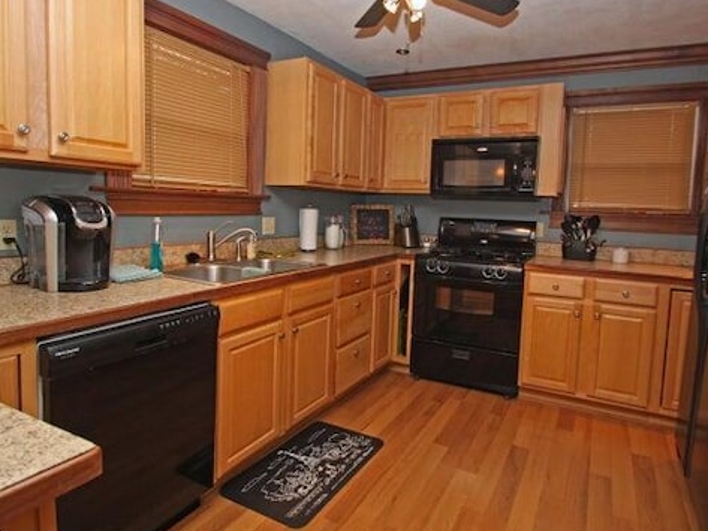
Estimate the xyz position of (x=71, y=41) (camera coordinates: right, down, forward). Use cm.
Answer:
(-100, -80, 167)

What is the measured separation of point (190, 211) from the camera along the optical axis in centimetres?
263

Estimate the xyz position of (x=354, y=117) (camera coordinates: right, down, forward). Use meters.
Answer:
(0.00, -1.09, 3.43)

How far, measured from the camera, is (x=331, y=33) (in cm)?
308

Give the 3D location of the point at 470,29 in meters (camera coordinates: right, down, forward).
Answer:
(0.73, -1.49, 2.87)

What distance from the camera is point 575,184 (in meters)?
3.47

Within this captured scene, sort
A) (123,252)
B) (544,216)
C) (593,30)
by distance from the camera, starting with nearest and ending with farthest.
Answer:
(123,252)
(593,30)
(544,216)

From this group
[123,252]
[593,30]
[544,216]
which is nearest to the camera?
[123,252]

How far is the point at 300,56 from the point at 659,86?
2495mm

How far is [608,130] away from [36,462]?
373 cm

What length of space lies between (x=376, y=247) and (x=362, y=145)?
32.5 inches

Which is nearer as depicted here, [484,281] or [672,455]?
[672,455]

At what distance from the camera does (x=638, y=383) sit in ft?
9.30

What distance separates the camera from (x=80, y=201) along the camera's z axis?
5.94 feet

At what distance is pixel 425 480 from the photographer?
2232 millimetres

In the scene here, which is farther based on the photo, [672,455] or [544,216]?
[544,216]

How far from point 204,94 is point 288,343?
147 centimetres

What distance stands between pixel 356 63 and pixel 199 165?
172 cm

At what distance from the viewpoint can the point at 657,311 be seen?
108 inches

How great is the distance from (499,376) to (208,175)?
89.7 inches

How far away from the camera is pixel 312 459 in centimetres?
238

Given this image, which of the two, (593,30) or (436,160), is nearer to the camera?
(593,30)

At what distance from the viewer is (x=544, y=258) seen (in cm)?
341
